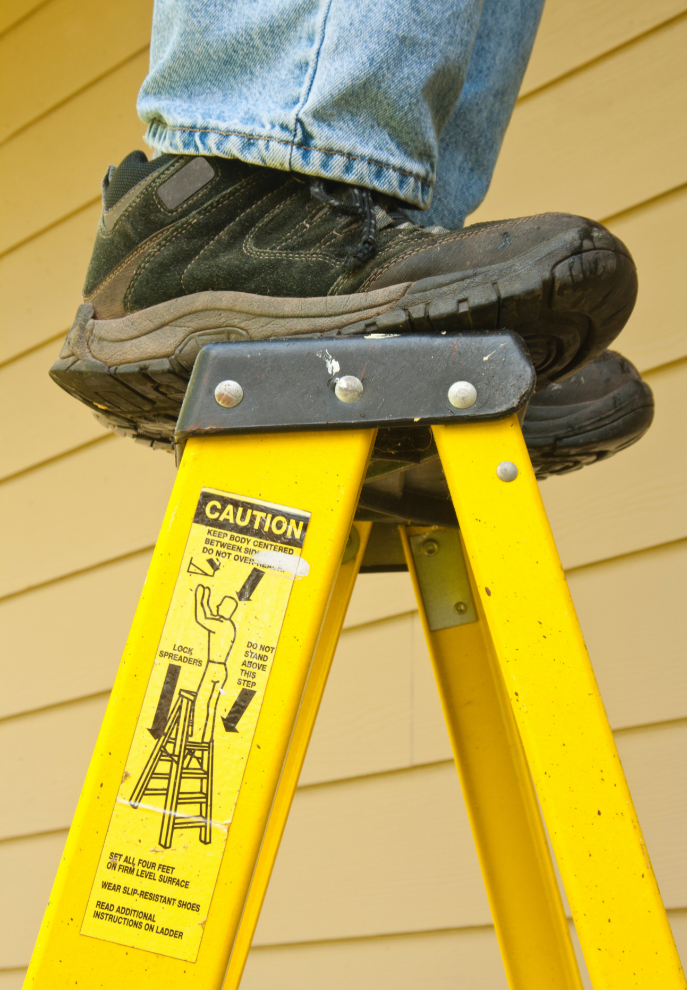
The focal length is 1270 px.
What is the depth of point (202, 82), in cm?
65.7
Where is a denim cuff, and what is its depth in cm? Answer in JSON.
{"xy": [293, 159], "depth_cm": 64.6}
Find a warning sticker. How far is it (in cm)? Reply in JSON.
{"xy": [196, 726], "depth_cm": 57.5}
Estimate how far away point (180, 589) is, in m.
0.596
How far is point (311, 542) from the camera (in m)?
0.599
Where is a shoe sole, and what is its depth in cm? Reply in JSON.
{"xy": [455, 302], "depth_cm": 62.0}
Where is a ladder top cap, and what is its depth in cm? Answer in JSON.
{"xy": [356, 383], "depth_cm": 61.3}
